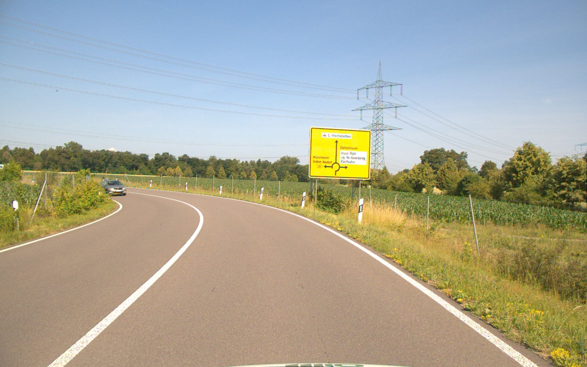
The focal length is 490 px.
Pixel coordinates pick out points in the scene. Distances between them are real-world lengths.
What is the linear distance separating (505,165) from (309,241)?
180 ft

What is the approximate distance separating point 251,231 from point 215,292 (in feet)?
27.9

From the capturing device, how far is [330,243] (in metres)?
12.5

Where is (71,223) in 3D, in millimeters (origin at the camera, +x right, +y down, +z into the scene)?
(-8284, 1490, 18079)

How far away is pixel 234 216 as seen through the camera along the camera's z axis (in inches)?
854

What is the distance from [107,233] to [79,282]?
8.13m

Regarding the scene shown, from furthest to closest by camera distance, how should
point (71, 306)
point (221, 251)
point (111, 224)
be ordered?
point (111, 224), point (221, 251), point (71, 306)

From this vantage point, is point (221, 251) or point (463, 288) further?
point (221, 251)

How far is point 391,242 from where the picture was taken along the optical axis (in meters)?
12.8

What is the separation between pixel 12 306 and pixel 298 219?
14.7 m

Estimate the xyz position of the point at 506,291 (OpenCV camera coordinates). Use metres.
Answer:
(2.99, 1.52, 7.10)

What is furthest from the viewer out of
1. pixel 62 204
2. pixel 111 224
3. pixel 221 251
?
pixel 62 204

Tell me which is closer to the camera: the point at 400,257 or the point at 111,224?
the point at 400,257

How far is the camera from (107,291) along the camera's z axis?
22.9ft

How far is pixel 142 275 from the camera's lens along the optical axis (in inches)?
322

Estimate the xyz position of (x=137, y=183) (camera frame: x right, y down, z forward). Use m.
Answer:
(-21.84, 0.33, 66.83)

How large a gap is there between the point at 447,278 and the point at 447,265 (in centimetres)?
169

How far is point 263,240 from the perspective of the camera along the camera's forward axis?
43.4ft

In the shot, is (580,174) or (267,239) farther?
(580,174)

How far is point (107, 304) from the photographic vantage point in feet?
20.7

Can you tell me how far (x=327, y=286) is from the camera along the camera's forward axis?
7400 millimetres

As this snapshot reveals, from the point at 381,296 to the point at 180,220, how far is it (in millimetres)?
14977

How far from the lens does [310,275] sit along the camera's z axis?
8.28 m
